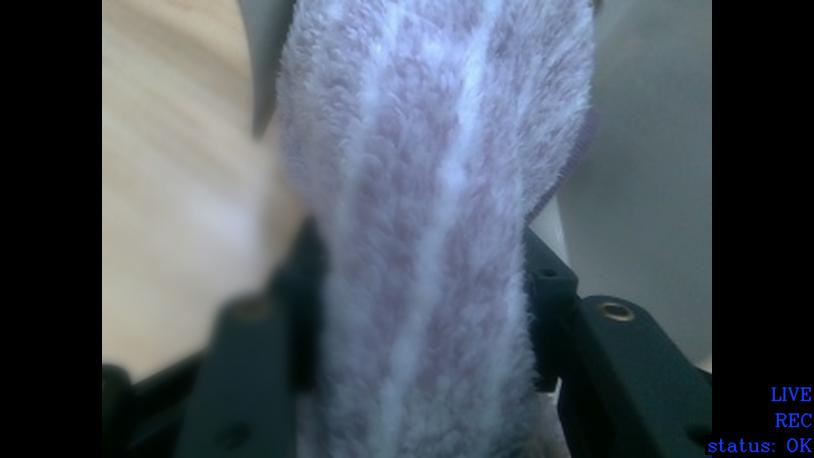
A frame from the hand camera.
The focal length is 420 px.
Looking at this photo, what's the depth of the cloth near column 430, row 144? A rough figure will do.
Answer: 3 inches
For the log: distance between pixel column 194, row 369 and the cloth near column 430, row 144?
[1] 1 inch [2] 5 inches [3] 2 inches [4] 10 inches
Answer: [3]
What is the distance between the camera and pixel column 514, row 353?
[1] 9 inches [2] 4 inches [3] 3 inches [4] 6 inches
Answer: [3]
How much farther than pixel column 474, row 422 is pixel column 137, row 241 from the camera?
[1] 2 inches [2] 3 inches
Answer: [1]
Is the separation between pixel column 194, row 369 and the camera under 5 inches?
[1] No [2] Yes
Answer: [2]
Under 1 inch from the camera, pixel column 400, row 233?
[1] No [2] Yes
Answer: [1]
